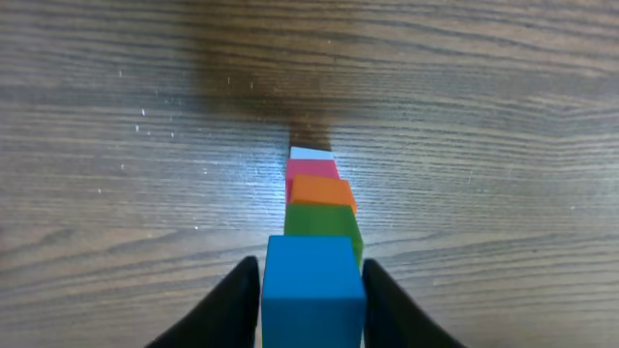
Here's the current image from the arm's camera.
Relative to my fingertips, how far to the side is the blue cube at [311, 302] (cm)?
0.1 centimetres right

